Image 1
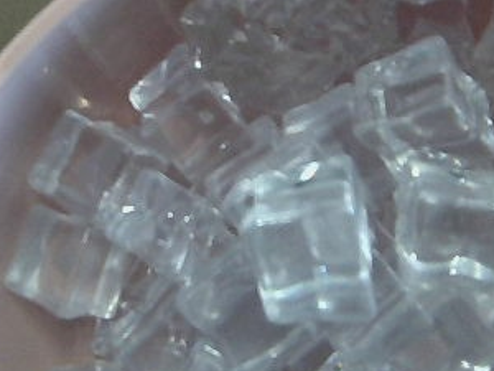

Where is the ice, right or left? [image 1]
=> Left
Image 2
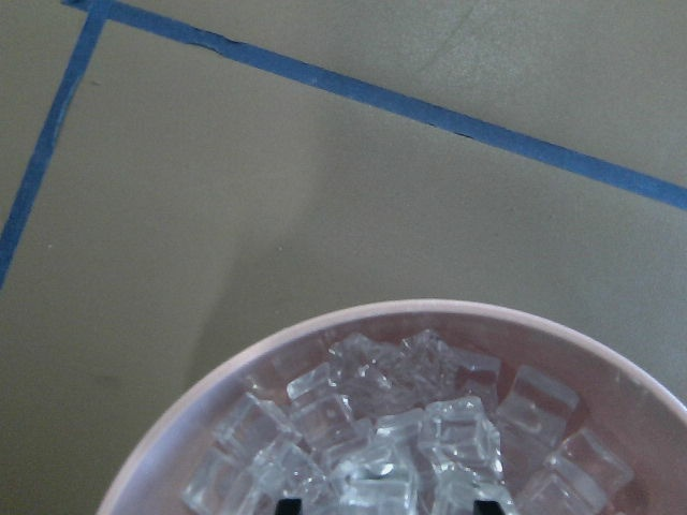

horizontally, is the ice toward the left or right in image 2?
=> Right
